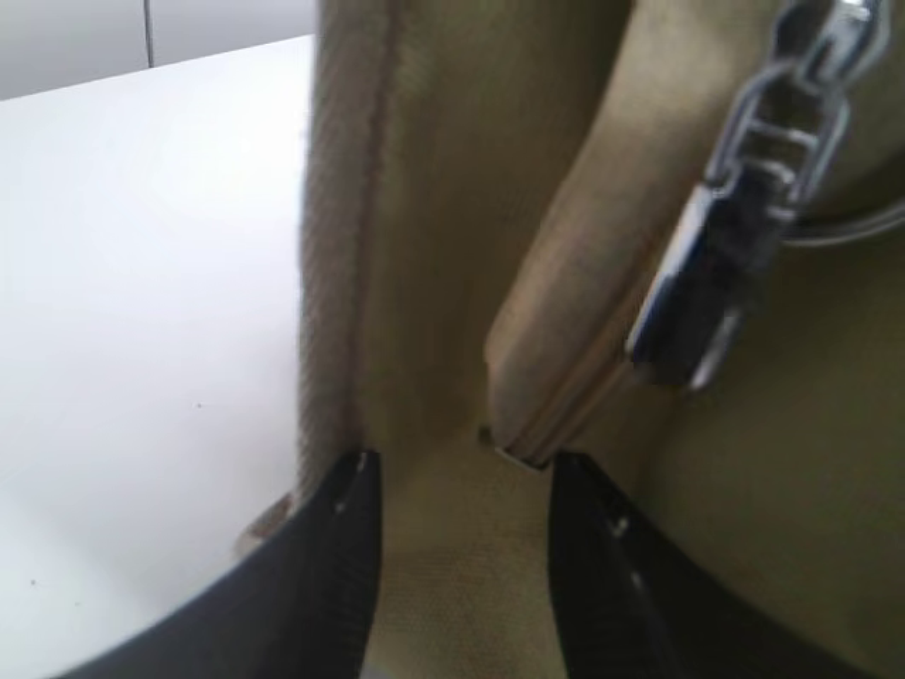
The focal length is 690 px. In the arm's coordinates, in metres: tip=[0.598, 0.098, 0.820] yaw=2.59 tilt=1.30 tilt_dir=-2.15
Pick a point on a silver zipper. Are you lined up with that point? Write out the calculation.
Silver zipper: at (721, 270)
Spot straight below the gripper: (443, 626)
Offset right in the image: about 0.022 m
Offset up in the image: about -0.011 m, ignoring height (the point only appears above the landing spot because of the viewpoint)
Image right, in the arm's axes = (cos(yaw), sin(yaw)) = (cos(2.59), sin(2.59)) = (-0.852, 0.524)
Image up, in the arm's axes = (-sin(yaw), cos(yaw)) = (-0.524, -0.852)
Move = offset right * image right + offset up * image up = 0.022 * (-0.852, 0.524) + (-0.011) * (-0.524, -0.852) = (-0.013, 0.021) m
Target = tip + move = (0.598, 0.098) + (-0.013, 0.021) = (0.585, 0.119) m
Distance to move = sqrt((-0.013)^2 + 0.021^2) = 0.025 m
Lined up (within 0.02 m)? 0.025 >= 0.02, so no
